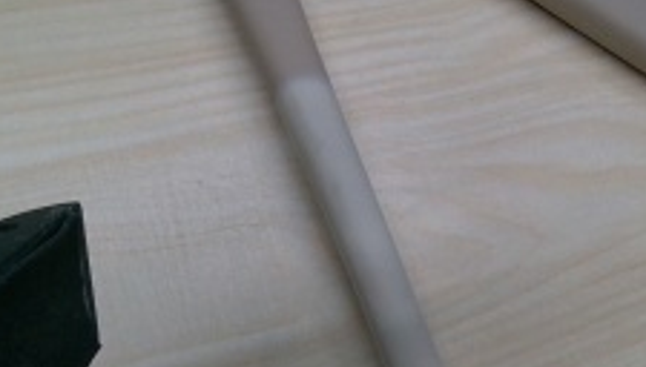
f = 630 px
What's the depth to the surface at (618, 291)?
17 centimetres
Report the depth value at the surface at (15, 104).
18 centimetres
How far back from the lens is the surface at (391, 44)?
20 centimetres
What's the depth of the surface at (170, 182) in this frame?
18 centimetres
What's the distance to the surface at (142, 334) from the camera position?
16 centimetres
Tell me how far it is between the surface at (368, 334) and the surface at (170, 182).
7 centimetres
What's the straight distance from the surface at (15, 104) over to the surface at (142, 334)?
8 centimetres
